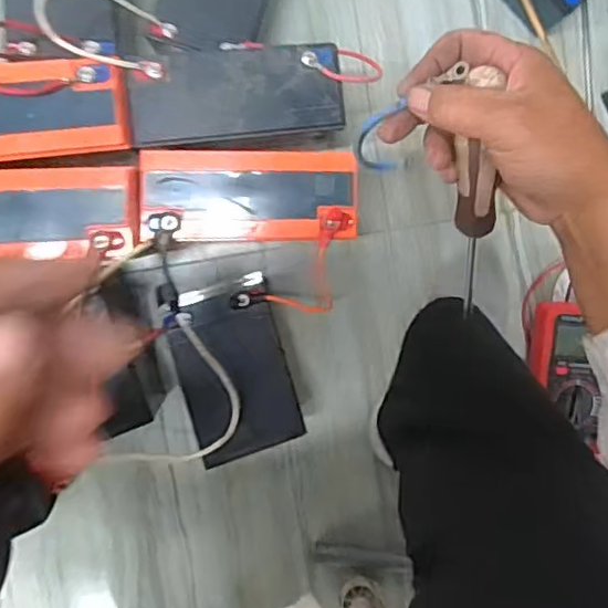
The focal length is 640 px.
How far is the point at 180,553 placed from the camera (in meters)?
0.771

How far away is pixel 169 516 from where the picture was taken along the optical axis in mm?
764

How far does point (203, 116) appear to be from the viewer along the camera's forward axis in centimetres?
54.2

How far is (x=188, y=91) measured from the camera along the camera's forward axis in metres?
0.537

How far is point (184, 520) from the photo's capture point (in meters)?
0.767

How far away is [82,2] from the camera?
614mm

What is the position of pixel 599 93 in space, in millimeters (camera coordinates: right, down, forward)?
(372, -267, 723)

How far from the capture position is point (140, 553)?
2.510 ft

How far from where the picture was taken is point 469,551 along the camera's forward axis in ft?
1.944

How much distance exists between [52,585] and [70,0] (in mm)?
603

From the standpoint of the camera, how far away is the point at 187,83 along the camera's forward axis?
537 millimetres

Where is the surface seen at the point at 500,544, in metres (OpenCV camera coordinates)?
(0.175, 0.199, 0.574)

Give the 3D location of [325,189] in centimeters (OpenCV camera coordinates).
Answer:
(2.3, -10.9, 56.4)
